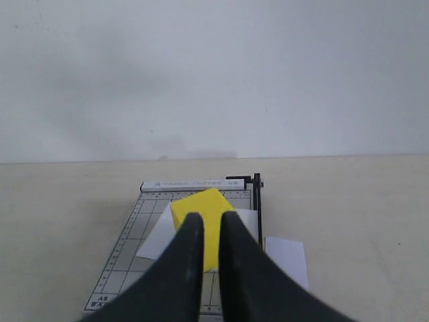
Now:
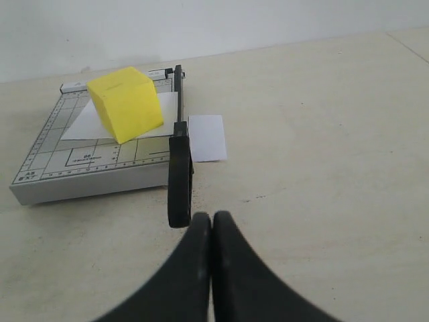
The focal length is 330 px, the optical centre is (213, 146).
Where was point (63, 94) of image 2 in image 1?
[142, 193]
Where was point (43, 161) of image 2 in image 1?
[117, 283]
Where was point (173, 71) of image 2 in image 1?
[251, 180]
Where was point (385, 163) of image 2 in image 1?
out of view
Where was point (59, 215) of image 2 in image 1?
out of view
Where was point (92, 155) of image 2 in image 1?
hidden
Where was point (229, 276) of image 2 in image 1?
on the gripper
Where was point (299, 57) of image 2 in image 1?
[391, 174]
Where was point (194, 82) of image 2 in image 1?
[271, 189]
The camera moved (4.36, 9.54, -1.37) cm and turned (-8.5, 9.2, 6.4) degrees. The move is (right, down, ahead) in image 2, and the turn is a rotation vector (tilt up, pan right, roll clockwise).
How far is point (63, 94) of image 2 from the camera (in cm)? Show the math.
Same point in image 1: (142, 193)
Lens distortion: small
Corrected for the turn = (142, 193) rotated by (8.5, -9.2, -6.4) degrees = (89, 156)
Parallax in y = 156 − 94 = 62 px
Pixels from centre = 156 − 146 = 10 px
Depth = (focal length × move down − pixels from centre × move ahead) / parallax = (330 × 9.54 − 10 × (-1.37)) / 62 = (3148.2 − (-13.7)) / 62 = 3161.9 / 62 = 51.0 cm
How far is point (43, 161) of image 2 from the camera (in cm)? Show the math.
Same point in image 1: (117, 283)
Lens distortion: small
Corrected for the turn = (117, 283) rotated by (8.5, -9.2, -6.4) degrees = (77, 247)
Parallax in y = 247 − 161 = 86 px
Pixels from centre = 247 − 146 = 101 px
Depth = (focal length × move down − pixels from centre × move ahead) / parallax = (330 × 9.54 − 101 × (-1.37)) / 86 = (3148.2 − (-138.37)) / 86 = 3286.57 / 86 = 38.2 cm
